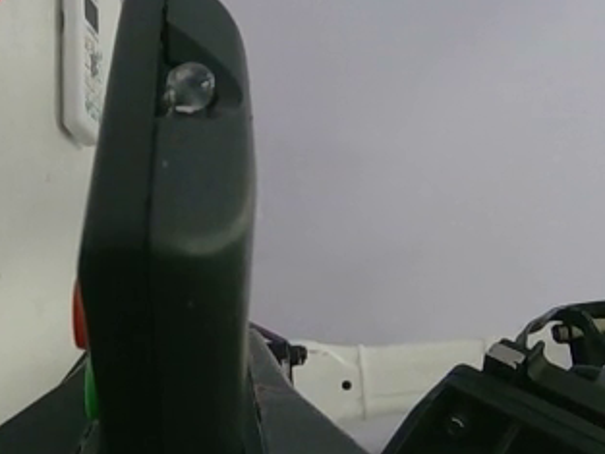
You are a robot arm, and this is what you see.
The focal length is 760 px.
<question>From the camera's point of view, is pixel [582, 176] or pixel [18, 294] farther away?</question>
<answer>pixel [582, 176]</answer>
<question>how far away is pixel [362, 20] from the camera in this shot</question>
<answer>~77.0 centimetres</answer>
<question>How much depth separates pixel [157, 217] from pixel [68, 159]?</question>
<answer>~49.0 centimetres</answer>
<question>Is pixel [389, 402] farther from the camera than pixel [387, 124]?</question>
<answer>no</answer>
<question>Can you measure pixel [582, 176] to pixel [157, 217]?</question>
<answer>~80.9 centimetres</answer>
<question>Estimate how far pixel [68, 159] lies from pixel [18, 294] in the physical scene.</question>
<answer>~14.1 centimetres</answer>
